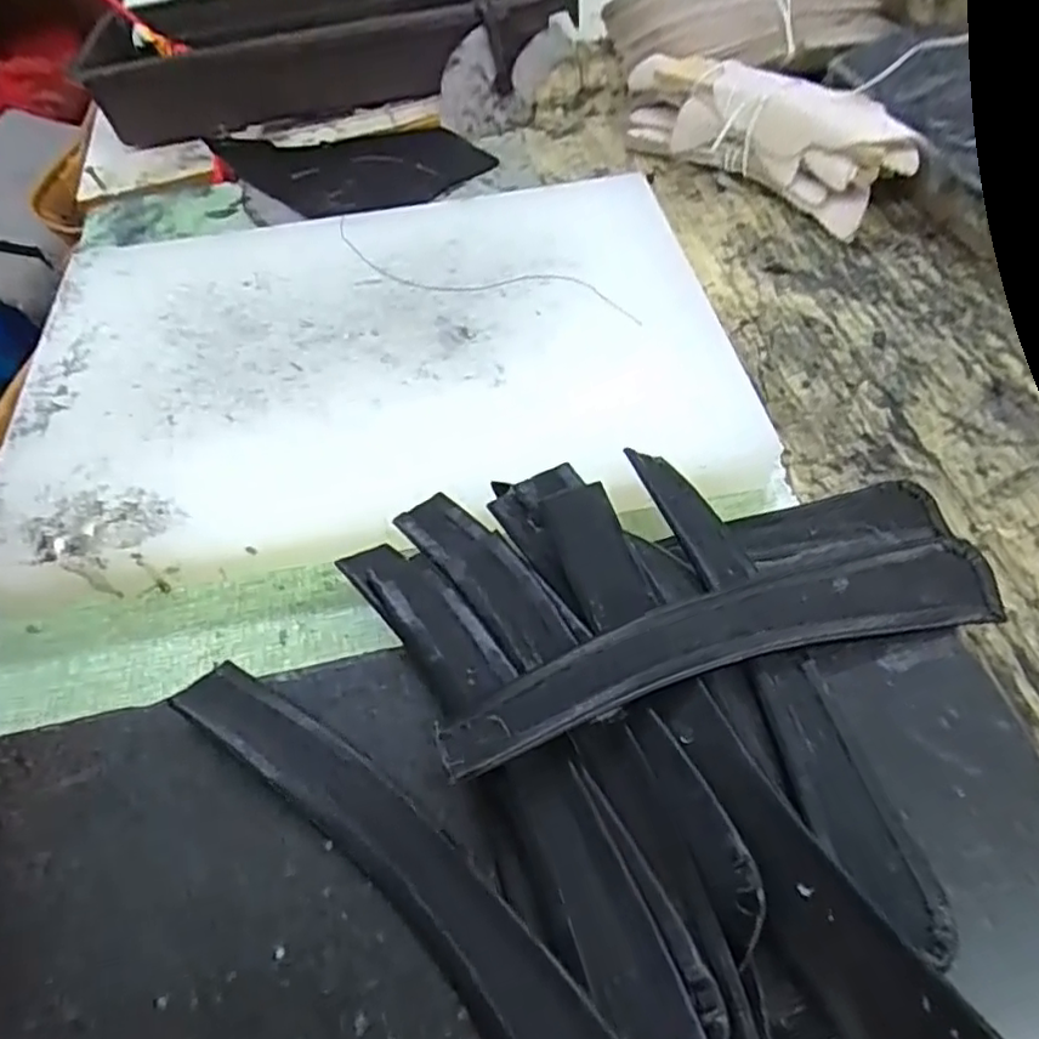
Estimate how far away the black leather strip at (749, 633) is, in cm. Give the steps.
Edge pixels: (437, 733), (990, 568)
Actual span: about 16.0 cm
Apparent span = sqrt((990 - 437)^2 + (733 - 568)^2) = 577 px
Focal length: about 720 px
Distance from the camera = focal length * actual span / apparent span = 720 * 16.0 / 577 = 20.0 cm
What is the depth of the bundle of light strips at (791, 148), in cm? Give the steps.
Edge pixels: (644, 61), (912, 176)
Actual span: about 16.0 cm
Apparent span = sqrt((912 - 644)^2 + (176 - 61)^2) = 292 px
Distance from the camera = focal length * actual span / apparent span = 720 * 16.0 / 292 = 39.5 cm
